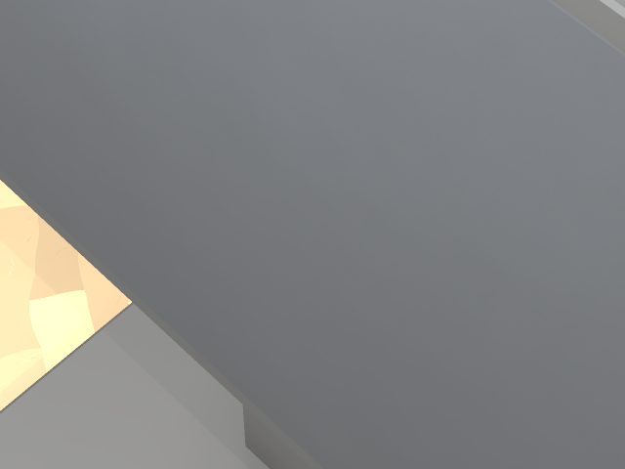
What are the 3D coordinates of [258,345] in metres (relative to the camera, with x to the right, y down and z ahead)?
(-0.018, 0.036, 0.522)

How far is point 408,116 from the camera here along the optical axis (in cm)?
35.1

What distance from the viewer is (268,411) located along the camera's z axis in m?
0.559

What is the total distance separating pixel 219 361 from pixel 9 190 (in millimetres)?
197

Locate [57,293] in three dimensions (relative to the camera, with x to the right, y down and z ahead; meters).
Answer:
(-0.110, 0.025, 0.692)

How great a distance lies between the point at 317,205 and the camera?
41.7cm

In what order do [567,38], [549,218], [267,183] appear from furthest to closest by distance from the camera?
[267,183]
[549,218]
[567,38]

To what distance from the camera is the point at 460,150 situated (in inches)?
13.53

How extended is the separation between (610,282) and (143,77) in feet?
0.558

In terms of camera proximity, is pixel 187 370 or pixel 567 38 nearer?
pixel 567 38

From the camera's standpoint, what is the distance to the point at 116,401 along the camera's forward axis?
0.654 m

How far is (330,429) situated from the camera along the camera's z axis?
52.2cm

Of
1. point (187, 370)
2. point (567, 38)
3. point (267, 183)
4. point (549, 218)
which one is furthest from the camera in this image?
point (187, 370)

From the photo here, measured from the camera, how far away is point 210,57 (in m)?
0.408

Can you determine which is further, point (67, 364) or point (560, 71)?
point (67, 364)

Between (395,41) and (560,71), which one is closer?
(560,71)

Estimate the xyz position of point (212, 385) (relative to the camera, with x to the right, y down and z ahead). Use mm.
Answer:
(-41, 62, 658)

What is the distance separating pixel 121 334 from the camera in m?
0.670

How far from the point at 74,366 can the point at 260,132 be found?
0.898 ft

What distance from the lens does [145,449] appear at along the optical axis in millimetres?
643

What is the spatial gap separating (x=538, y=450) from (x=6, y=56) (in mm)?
227

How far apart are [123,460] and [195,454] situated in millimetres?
29

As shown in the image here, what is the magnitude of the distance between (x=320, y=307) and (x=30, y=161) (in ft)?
0.545
